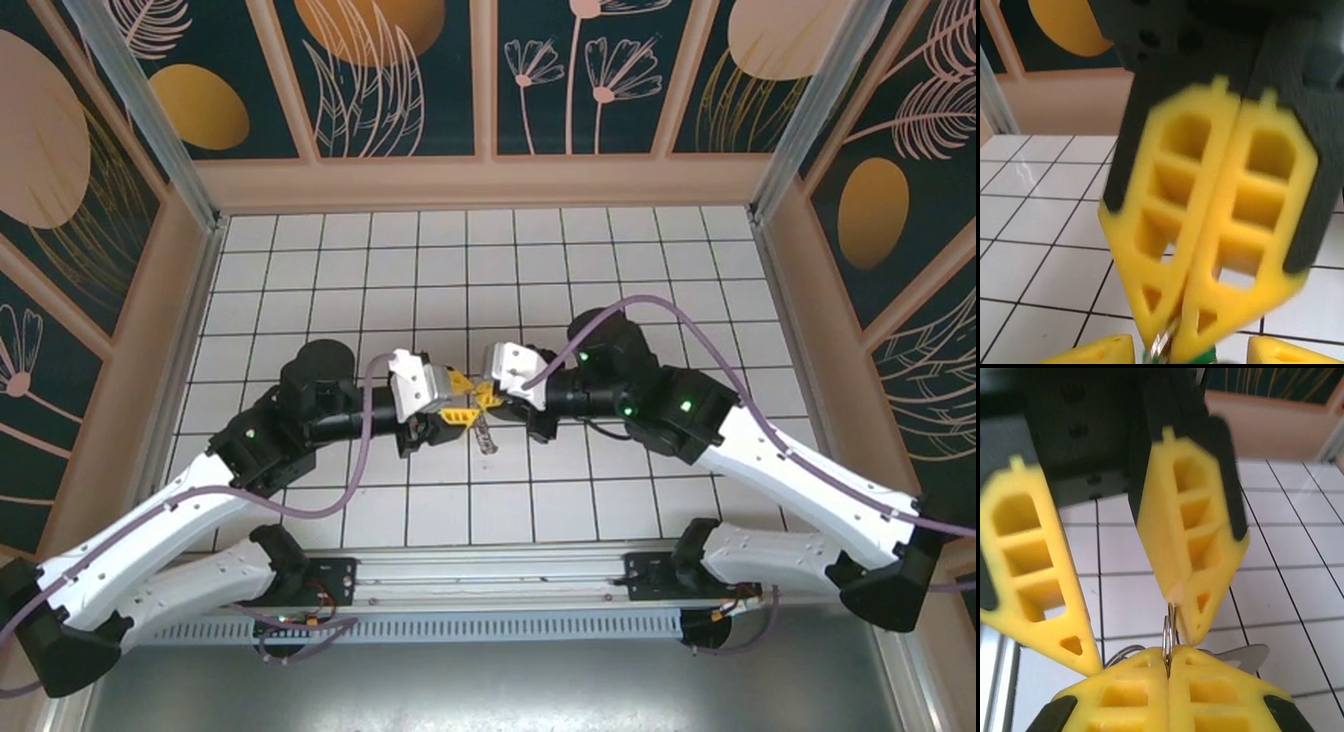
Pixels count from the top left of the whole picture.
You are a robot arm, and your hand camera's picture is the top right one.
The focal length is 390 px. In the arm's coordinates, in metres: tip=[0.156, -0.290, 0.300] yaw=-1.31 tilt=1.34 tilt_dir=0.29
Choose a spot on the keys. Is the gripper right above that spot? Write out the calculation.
Keys: pixel (1204, 356)
Where the gripper would land: (1190, 354)
Offset right in the picture ≈ 0.003 m
Offset up in the picture ≈ 0.000 m
Picture right, in the arm's axes = (cos(yaw), sin(yaw)) = (cos(-1.31), sin(-1.31)) = (0.258, -0.966)
Picture up, in the arm's axes = (-sin(yaw), cos(yaw)) = (0.966, 0.258)
Move = offset right · picture right + offset up · picture up = 0.003 · (0.258, -0.966) + 0.000 · (0.966, 0.258) = (0.001, -0.003) m
Target = tip + move = (0.156, -0.290) + (0.001, -0.003) = (0.157, -0.293) m
Distance to move = √(0.001² + (-0.003)²) = 0.003 m
Lined up (within 0.02 m)? 0.003 < 0.02, so yes
